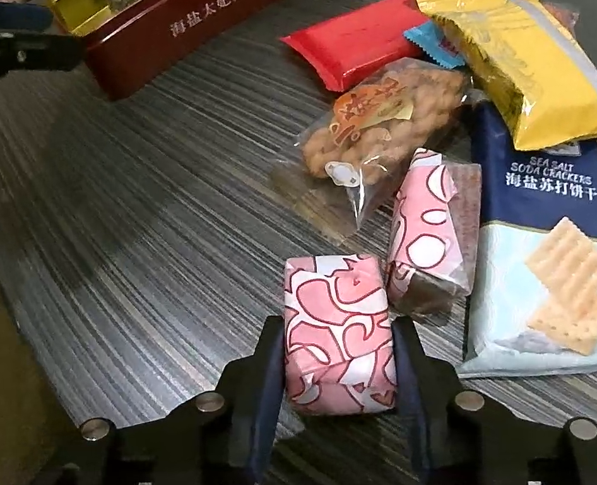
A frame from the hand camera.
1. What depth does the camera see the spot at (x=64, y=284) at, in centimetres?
16.1cm.
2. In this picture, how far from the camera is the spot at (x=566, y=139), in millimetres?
111mm.
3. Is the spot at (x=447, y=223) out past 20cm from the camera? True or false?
False.
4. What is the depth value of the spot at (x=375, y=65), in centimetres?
17.1cm.
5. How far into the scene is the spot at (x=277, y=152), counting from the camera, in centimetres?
17.0cm.
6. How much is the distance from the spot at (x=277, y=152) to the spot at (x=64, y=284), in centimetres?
12.0cm.
